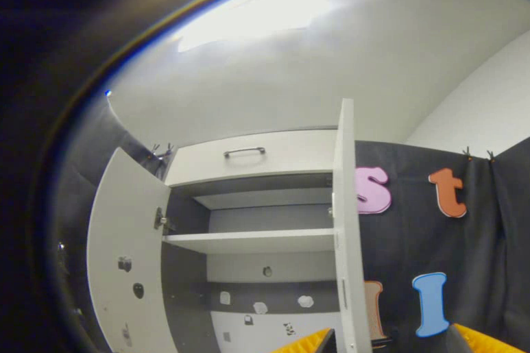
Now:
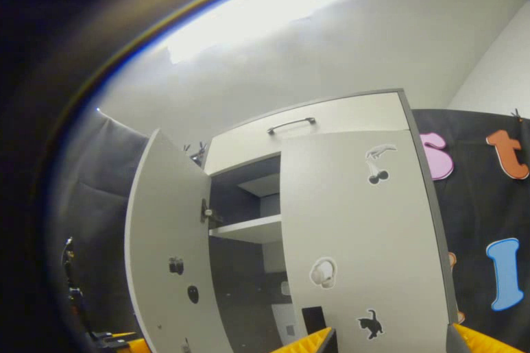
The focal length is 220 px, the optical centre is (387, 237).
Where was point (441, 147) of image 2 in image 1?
[383, 181]
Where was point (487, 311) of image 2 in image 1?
[410, 337]
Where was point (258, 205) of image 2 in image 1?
[208, 217]
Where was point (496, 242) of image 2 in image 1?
[423, 275]
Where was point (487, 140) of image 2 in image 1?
[429, 177]
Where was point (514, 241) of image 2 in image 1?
[442, 275]
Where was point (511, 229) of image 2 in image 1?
[439, 263]
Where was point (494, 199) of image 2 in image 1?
[425, 234]
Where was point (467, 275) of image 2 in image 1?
[392, 303]
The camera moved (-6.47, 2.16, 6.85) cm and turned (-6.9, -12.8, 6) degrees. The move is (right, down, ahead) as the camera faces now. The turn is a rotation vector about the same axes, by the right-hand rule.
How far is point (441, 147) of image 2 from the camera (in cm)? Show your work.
Same point in image 1: (383, 181)
Lens distortion: too large to triangulate
Depth ≈ 77.5 cm
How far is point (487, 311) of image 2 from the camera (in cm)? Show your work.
Same point in image 1: (410, 337)
Lens distortion: too large to triangulate
Depth ≈ 74.9 cm
